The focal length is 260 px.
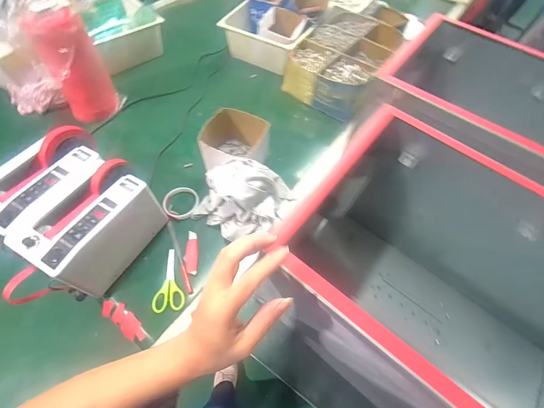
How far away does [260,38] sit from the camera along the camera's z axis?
2.765 feet

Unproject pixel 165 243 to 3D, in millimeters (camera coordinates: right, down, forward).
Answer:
(-240, 90, 578)

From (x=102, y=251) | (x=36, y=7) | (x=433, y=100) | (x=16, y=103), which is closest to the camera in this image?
(x=433, y=100)

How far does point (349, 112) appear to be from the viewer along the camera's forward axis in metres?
0.786

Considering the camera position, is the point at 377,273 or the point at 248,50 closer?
the point at 377,273

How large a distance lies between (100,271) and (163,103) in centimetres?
57.3

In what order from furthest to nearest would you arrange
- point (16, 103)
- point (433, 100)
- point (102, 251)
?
point (16, 103), point (102, 251), point (433, 100)

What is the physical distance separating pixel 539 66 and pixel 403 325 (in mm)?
584

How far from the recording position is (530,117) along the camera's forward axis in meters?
0.574

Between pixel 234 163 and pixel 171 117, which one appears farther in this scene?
pixel 171 117

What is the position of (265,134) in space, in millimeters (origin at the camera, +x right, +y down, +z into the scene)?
(-16, -167, 617)

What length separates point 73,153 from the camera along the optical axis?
1.728ft

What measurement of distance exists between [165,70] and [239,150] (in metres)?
0.444

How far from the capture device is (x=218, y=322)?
0.203 meters

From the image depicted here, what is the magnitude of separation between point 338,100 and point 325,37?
0.252 meters

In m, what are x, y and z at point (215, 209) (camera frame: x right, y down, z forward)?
(-0.134, 0.014, 0.609)

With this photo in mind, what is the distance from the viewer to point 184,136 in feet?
2.432

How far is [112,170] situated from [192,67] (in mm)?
568

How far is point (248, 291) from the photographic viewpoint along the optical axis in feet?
0.670

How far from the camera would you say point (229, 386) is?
0.980 metres

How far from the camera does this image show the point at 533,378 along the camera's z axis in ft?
1.549

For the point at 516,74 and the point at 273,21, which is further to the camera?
the point at 273,21

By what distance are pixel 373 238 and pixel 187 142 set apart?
563 millimetres
